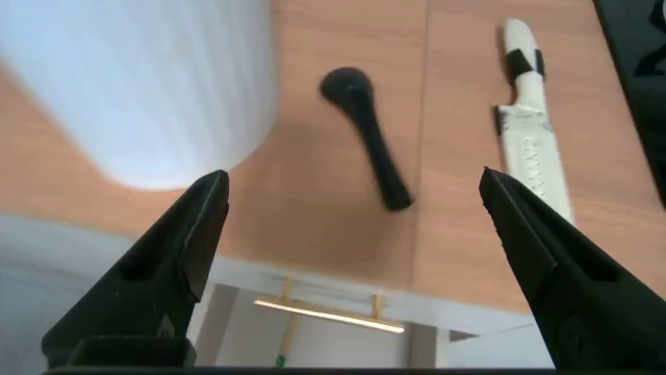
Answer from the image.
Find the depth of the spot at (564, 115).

approx. 0.335 meters

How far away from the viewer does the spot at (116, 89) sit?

approx. 0.161 meters

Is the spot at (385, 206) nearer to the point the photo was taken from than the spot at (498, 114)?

yes

